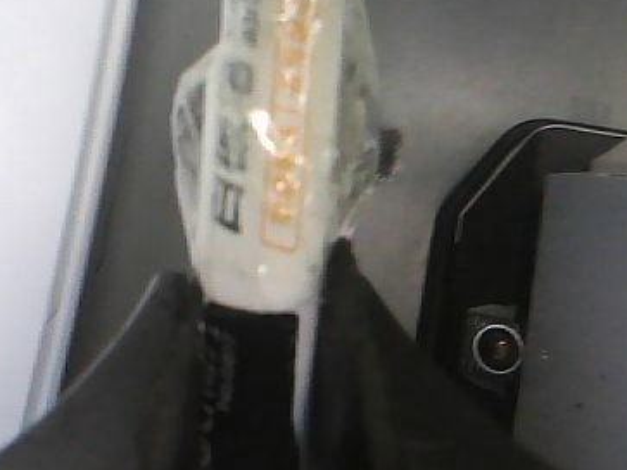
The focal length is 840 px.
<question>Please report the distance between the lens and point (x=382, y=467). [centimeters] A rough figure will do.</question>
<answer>About 8 cm.</answer>
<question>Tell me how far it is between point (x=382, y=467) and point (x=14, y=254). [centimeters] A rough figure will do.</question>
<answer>About 35 cm.</answer>
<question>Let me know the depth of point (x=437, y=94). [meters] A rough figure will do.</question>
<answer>About 1.09 m.</answer>
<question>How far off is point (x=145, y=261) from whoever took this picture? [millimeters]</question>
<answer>About 1090 mm.</answer>
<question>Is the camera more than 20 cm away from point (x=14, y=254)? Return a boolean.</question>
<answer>True</answer>
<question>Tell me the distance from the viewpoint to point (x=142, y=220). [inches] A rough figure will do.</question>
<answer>About 43 in.</answer>
